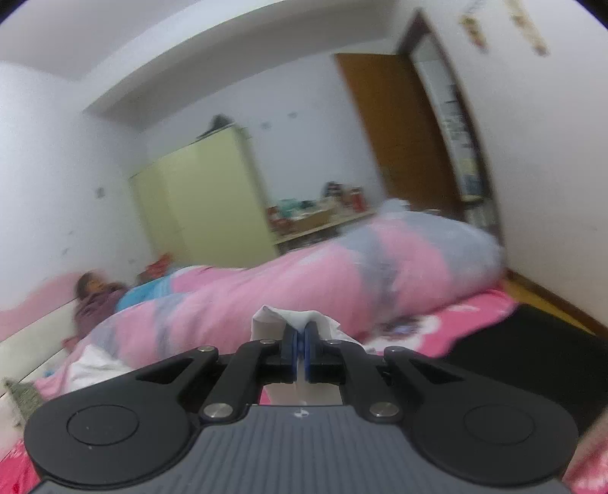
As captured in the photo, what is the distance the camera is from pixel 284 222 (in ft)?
7.391

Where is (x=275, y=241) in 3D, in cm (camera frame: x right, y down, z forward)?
(-20.5, -14.4, 217.0)

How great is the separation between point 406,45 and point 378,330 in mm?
2350

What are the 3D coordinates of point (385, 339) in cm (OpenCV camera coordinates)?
(23.5, 22.2, 76.5)

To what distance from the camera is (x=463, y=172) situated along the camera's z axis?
2.172m

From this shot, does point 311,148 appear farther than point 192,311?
Yes

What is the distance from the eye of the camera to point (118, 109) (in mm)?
2018

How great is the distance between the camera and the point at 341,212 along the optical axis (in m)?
2.313

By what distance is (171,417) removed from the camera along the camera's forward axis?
1.93 inches

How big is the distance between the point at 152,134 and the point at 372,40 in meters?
2.310

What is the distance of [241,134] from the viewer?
2.159 metres

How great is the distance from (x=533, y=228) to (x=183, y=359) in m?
1.753

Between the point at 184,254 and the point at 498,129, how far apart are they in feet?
7.789

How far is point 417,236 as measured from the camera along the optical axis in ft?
2.910

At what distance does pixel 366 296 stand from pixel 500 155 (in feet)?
4.393

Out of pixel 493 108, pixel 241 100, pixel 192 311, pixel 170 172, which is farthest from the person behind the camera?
pixel 241 100

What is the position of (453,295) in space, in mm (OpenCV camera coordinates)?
(461, 105, 781)

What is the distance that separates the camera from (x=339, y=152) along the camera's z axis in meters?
2.312

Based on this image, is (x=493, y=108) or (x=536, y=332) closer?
(x=536, y=332)

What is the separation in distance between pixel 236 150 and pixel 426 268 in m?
1.717

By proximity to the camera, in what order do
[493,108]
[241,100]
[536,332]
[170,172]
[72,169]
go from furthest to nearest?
[241,100], [170,172], [72,169], [493,108], [536,332]

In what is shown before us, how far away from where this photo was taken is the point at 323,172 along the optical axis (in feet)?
7.773

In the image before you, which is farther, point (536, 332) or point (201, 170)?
point (201, 170)
